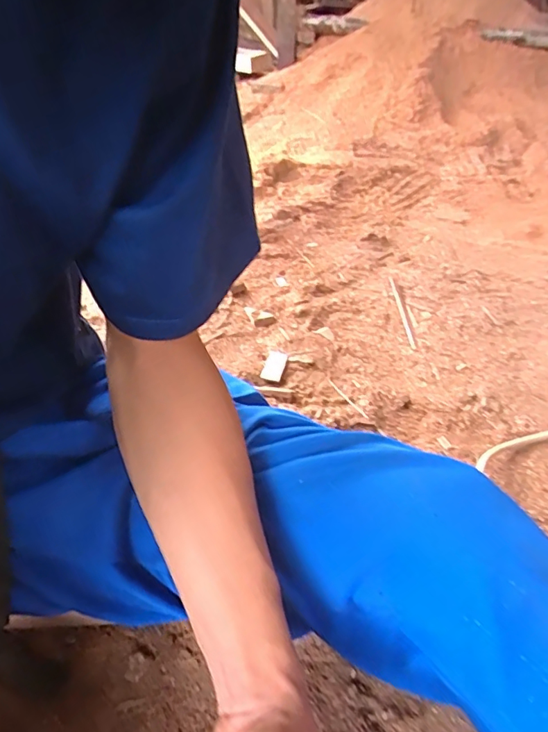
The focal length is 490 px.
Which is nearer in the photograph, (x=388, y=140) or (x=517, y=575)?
(x=517, y=575)

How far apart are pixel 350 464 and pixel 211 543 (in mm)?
120

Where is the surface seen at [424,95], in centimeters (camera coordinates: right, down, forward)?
(54.2, -97.0, 176.1)

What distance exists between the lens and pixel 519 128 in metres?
1.765

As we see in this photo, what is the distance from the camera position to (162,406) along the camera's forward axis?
323 mm

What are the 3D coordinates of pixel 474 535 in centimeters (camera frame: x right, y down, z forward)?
(13.3, 11.2, 32.5)

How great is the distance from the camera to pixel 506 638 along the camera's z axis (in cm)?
30.8

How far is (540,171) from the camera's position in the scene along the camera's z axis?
1499 millimetres

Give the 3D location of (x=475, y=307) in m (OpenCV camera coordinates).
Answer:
(0.369, -0.107, 0.898)

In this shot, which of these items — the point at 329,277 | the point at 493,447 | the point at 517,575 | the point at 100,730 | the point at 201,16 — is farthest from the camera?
the point at 329,277

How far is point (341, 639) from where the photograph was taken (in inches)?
14.14

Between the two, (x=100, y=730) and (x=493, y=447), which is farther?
(x=493, y=447)

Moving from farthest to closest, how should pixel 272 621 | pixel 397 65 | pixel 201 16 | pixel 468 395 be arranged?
1. pixel 397 65
2. pixel 468 395
3. pixel 272 621
4. pixel 201 16

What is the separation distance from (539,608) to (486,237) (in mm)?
1018

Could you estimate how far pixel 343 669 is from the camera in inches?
16.74

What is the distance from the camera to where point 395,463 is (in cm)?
36.3

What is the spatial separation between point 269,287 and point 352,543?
651 mm

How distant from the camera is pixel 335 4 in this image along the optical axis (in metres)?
2.241

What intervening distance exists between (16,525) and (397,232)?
3.428 ft

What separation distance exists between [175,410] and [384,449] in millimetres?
163

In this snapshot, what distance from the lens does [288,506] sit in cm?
34.9

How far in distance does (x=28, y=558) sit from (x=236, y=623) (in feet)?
0.490

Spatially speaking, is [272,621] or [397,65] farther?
[397,65]
